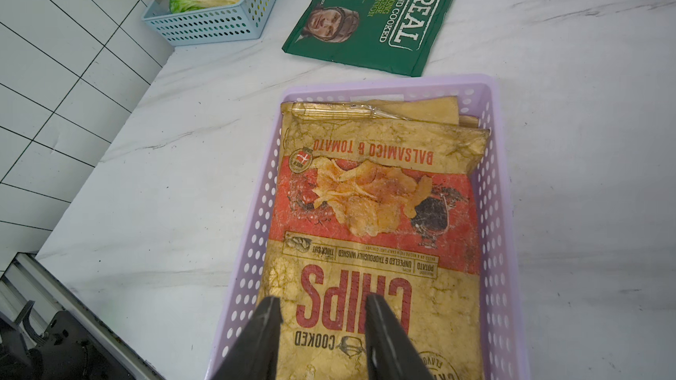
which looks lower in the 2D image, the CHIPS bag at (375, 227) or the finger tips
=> In the 2D image, the finger tips appear lower than the CHIPS bag at (375, 227).
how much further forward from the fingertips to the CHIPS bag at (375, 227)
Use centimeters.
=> About 15.1 centimeters, forward only.
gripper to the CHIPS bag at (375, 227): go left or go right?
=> I'd say right.
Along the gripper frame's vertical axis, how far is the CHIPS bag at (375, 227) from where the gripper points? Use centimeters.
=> It's 9.1 centimeters down in the gripper's frame.
